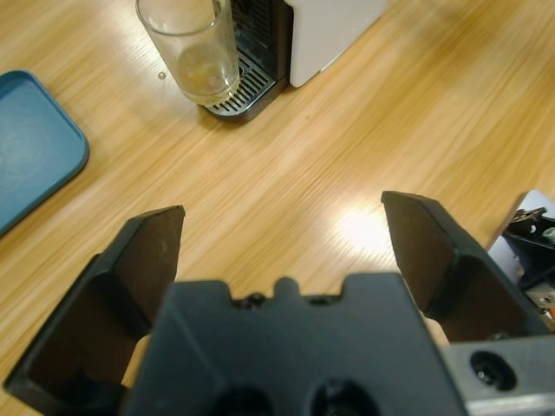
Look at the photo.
Camera-to-spot at pixel [449, 377] range?
Answer:
1.6 in or so.
Please compute the straight-line distance between the spot at pixel [349, 383] and the spot at pixel [102, 155].
Answer:
Approximately 13.2 in.
Depth ordering question: the spot at pixel [349, 383] in front of the spot at pixel [525, 98] relative to the camera?
Answer:
Yep.
Depth comparison between the spot at pixel [35, 169] and the spot at pixel [169, 217]: which is farther?
Answer:
The spot at pixel [35, 169] is more distant.
Check whether the distance from the camera to the spot at pixel [182, 85] is below 20 in.
Answer:
Yep.
